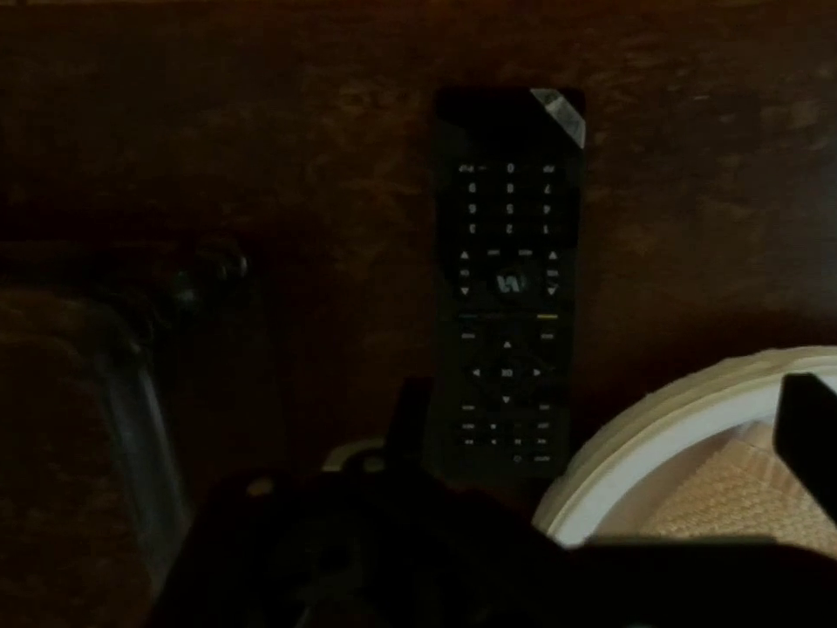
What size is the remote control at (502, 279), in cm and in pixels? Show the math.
True span: about 16.1 cm
Opposite edges: (494, 479), (511, 88)
Span in pixels = sqrt((511 - 494)^2 + (479 - 88)^2) = 391 px
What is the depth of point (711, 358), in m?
0.292
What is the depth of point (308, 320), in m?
0.278
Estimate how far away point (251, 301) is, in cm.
25.7
